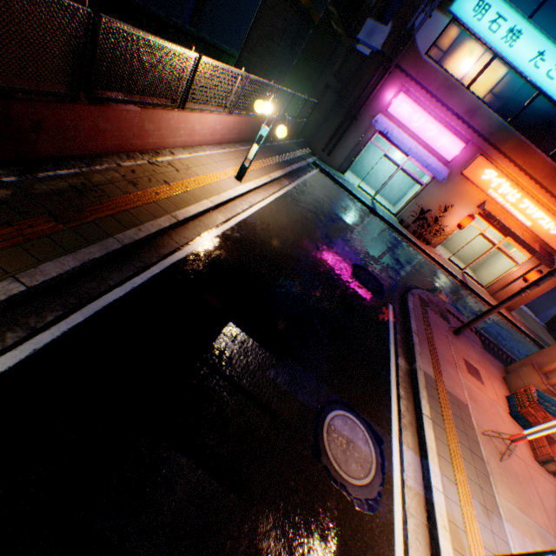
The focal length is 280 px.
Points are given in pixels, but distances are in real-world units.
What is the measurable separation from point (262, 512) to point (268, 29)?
1561 centimetres

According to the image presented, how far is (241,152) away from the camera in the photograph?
1019 centimetres

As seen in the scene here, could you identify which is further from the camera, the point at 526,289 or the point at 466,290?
the point at 466,290

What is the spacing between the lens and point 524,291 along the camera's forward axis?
834 centimetres

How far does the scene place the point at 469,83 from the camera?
45.3 ft

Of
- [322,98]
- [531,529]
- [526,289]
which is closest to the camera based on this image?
[531,529]

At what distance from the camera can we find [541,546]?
4.96 m

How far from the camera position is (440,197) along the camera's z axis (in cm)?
1653

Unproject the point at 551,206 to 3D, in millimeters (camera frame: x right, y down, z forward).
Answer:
(14581, -3825, 14836)

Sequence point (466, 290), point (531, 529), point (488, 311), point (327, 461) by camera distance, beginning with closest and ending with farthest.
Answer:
point (327, 461), point (531, 529), point (488, 311), point (466, 290)

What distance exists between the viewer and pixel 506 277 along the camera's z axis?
17312mm

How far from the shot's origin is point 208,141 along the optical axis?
8523 mm

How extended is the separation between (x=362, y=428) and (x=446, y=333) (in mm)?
6209

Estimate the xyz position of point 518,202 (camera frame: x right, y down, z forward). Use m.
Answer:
(13.22, -4.14, 15.30)

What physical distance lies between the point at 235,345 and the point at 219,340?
11.3 inches

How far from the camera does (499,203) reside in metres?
15.6

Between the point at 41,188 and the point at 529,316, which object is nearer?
the point at 41,188

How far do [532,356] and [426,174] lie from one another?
11159mm

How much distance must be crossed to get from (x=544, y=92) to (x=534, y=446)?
1539 centimetres

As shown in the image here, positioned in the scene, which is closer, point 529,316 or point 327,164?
point 327,164

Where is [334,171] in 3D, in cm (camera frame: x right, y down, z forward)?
(353, -660, 1725)

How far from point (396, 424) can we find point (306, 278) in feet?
12.0

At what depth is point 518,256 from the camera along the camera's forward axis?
57.7 feet
